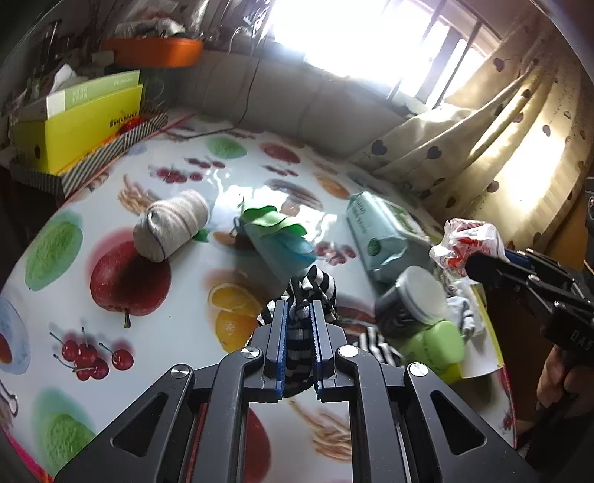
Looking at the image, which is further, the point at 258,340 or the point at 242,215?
the point at 242,215

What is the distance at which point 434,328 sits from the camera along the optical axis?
18.2 cm

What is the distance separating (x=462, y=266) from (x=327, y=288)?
0.090 metres

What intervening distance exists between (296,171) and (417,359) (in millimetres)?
373

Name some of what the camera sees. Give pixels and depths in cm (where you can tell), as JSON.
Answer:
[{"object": "lime-green container", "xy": [434, 346], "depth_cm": 17.1}, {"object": "grey lid", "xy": [412, 301], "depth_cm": 19.7}, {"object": "yellow box", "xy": [80, 126]}, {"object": "pale green wipes pack", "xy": [382, 237], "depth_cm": 27.5}, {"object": "black-and-white striped cloth", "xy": [310, 297], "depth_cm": 12.7}, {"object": "rolled grey sock", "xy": [173, 228], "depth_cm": 17.9}]

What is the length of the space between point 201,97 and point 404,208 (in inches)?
25.27

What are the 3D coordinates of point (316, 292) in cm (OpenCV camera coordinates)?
(1.2, 2.5, 12.8)

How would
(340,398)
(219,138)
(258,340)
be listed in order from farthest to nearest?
(219,138) > (258,340) > (340,398)

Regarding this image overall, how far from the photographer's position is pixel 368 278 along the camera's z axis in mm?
287

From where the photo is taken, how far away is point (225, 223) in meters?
0.260

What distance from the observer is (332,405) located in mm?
158

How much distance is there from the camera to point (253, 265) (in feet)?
0.764

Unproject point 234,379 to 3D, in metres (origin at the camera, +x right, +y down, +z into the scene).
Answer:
(-0.020, 0.042, 0.064)

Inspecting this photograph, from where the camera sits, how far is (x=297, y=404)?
151mm

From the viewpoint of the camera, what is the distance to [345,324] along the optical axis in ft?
0.732

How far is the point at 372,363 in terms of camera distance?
0.233ft

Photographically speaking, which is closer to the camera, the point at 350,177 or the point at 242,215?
the point at 242,215

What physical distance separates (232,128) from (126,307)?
47.8 centimetres
